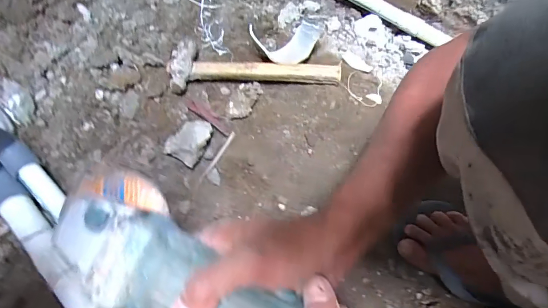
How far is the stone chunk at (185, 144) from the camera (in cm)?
62.5
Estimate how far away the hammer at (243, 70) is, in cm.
67.2
